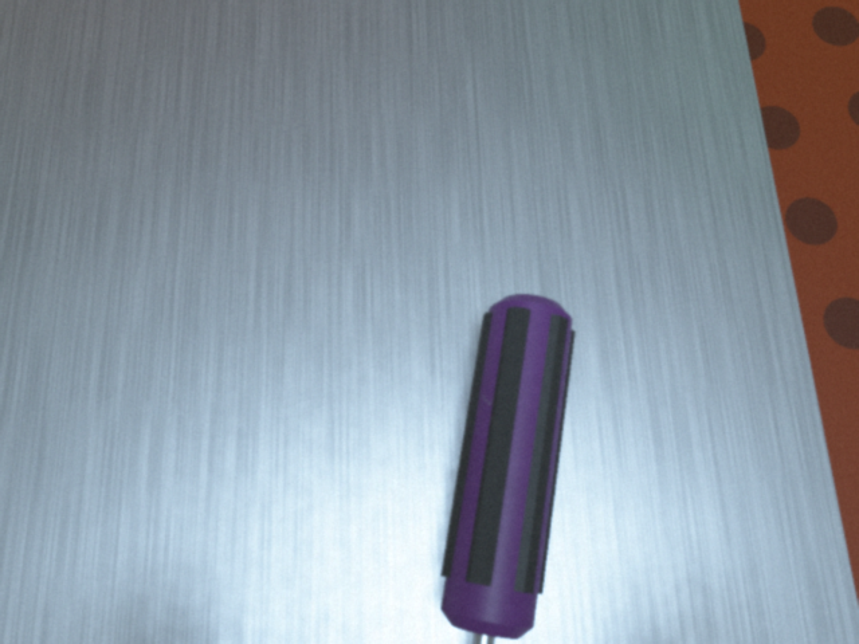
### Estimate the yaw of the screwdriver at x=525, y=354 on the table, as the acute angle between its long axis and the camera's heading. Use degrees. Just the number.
7

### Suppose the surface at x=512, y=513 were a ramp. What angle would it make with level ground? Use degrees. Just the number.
6

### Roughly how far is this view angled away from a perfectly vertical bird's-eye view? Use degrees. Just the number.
17

